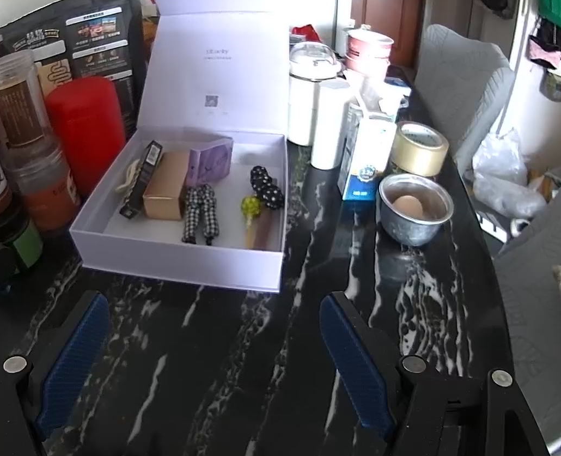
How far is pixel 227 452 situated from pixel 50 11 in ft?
1.90

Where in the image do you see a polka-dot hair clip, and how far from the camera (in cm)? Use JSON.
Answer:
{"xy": [268, 186], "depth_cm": 39.0}

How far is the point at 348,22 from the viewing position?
94.5 centimetres

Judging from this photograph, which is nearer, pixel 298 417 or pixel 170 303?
pixel 298 417

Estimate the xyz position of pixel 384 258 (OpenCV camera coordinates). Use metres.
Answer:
(0.126, 0.037, 0.390)

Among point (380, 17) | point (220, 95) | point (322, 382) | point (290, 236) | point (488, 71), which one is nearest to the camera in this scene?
point (322, 382)

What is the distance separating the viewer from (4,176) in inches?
10.66

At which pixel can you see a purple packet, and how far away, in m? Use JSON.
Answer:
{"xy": [214, 162], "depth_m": 0.417}

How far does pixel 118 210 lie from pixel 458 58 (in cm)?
83.4

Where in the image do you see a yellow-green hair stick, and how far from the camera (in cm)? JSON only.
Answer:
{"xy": [252, 208], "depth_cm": 39.8}

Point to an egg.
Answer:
(413,211)

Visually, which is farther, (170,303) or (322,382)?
(170,303)

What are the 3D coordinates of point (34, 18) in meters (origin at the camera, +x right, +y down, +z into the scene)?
(-0.342, -0.305, 0.314)

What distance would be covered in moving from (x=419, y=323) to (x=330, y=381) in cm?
11.7

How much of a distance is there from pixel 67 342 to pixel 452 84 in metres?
0.87

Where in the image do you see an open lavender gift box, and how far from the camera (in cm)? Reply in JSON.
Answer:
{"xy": [178, 262], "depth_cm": 31.9}

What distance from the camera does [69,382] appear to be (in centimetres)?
7.3

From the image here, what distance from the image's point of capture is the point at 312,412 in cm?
25.7

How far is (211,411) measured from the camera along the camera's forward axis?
0.25 metres

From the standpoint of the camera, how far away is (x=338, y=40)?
988mm

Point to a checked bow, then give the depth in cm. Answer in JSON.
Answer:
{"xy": [200, 213], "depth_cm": 39.6}

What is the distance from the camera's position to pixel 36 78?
0.27 meters

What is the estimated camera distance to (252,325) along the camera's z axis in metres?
0.31
